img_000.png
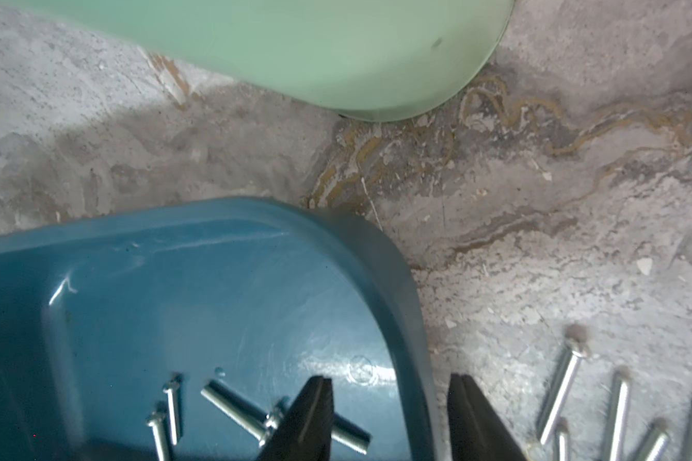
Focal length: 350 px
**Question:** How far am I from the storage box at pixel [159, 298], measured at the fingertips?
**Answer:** About 6.0 inches from the storage box at pixel [159, 298].

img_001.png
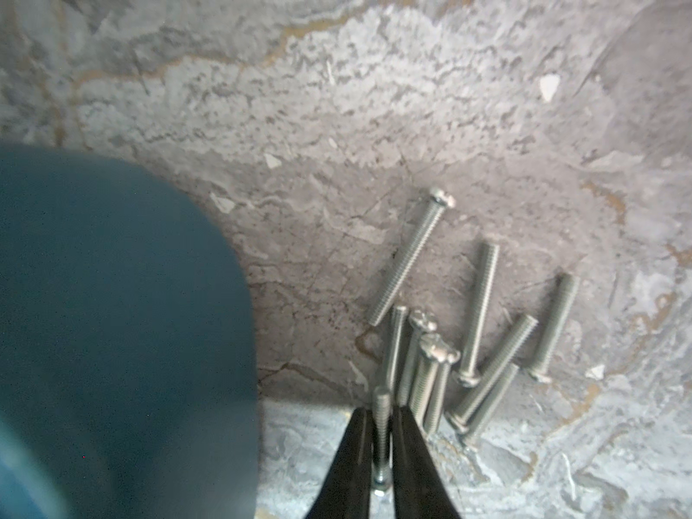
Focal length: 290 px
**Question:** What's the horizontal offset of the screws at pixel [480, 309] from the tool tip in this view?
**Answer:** Estimate: 1.1 inches right.

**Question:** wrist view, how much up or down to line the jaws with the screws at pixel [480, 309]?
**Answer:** Moving 1.3 inches up aligns it.

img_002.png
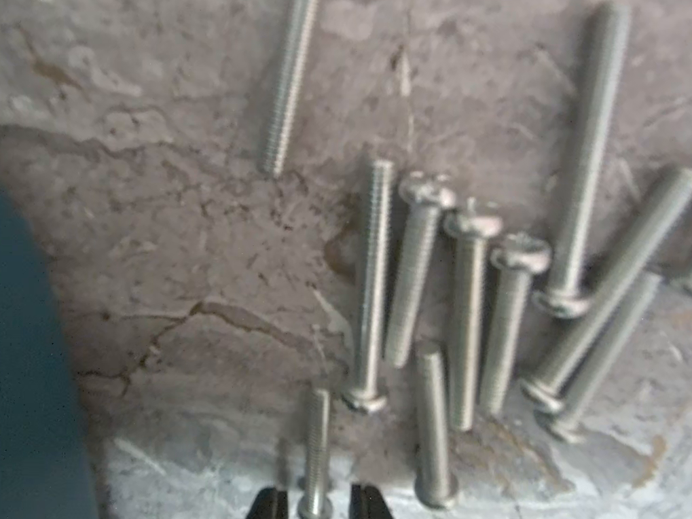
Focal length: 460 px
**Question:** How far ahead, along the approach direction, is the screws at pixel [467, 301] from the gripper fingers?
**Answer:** Roughly 0.2 inches.

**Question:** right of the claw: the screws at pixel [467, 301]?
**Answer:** yes

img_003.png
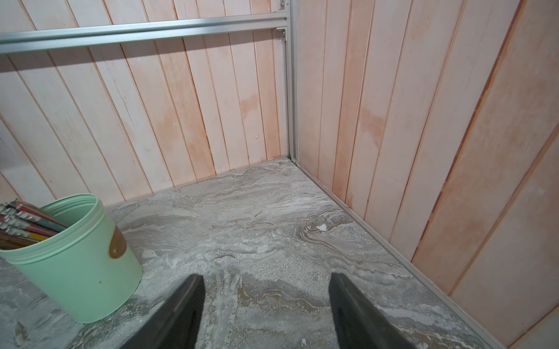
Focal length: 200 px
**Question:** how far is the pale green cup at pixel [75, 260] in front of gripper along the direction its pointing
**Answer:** About 4.5 inches.

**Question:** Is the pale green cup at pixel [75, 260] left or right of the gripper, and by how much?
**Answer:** 10.0 inches left or so.

